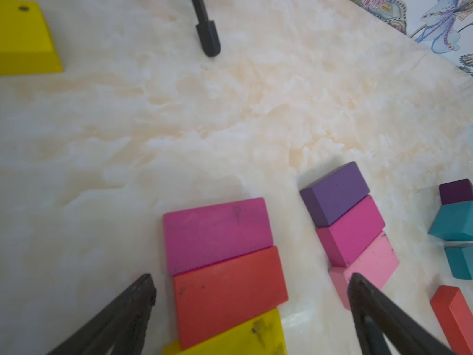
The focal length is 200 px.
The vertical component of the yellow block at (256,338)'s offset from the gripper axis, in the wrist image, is 31 millimeters down.
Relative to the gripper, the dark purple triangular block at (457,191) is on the right.
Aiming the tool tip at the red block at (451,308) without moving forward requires 174 millimeters to the right and 90 millimeters down.
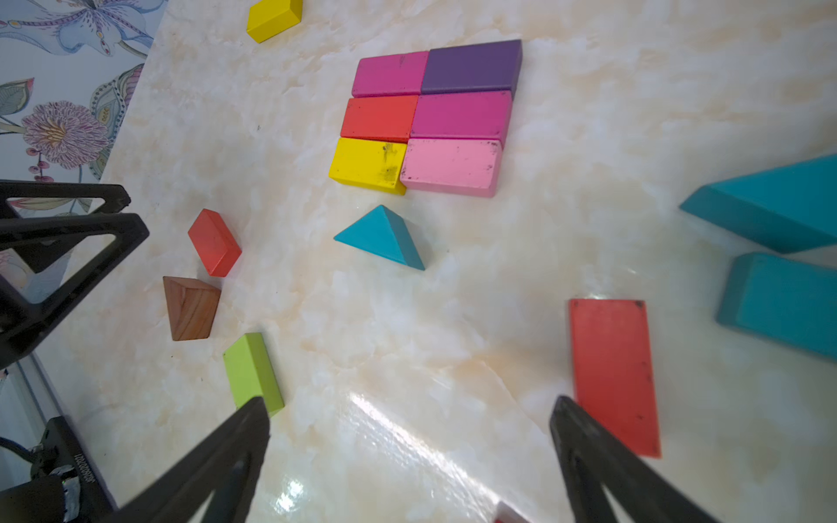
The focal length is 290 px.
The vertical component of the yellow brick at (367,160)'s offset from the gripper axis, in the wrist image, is 49 millimeters up.
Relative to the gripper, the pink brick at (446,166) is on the right.
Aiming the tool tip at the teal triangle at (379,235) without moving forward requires 19 millimeters to the left and 17 millimeters up.
